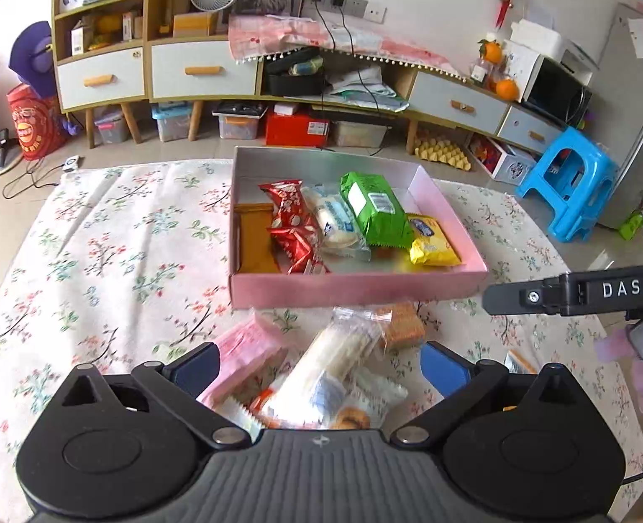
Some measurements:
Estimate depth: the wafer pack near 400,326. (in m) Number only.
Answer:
0.253
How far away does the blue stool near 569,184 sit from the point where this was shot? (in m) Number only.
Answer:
1.245
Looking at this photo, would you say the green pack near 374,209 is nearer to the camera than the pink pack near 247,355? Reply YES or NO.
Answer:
NO
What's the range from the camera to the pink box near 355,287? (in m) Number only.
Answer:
0.258
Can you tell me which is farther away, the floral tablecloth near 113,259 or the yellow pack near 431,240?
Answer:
yellow pack
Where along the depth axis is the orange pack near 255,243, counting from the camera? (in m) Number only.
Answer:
0.291
